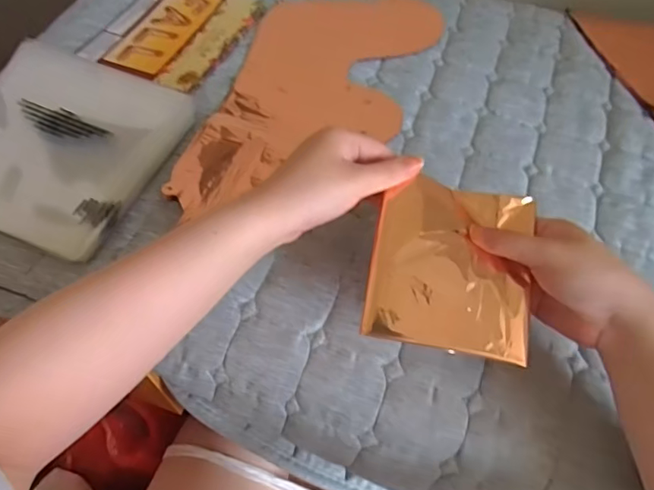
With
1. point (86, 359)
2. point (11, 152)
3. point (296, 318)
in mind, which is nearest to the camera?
point (86, 359)

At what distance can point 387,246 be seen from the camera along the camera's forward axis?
393 millimetres

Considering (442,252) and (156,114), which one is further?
(156,114)

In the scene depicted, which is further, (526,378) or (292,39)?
(292,39)

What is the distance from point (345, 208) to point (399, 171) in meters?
0.05

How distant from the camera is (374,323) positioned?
390 mm

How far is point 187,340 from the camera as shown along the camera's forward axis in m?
0.42

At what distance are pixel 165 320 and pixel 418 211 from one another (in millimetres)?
209

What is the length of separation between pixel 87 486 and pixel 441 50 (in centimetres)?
71.7

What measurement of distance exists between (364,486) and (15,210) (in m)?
0.44

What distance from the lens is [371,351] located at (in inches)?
16.35

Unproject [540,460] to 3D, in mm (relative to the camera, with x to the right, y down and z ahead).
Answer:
(156, 157, 379)

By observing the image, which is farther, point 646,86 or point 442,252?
point 646,86

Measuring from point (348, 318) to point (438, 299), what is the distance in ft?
0.27

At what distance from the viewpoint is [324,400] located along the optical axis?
40.4 centimetres

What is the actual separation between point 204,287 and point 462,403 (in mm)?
216

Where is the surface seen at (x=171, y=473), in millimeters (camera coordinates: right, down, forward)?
(-177, 261, 572)

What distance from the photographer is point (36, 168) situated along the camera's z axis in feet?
1.60

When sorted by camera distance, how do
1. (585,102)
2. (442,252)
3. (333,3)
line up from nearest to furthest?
(442,252) < (585,102) < (333,3)

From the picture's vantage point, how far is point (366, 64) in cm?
61.3

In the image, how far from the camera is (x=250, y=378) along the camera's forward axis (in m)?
0.41

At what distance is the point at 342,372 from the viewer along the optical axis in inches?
15.99

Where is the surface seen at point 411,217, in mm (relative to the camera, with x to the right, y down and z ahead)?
(66, -22, 403)
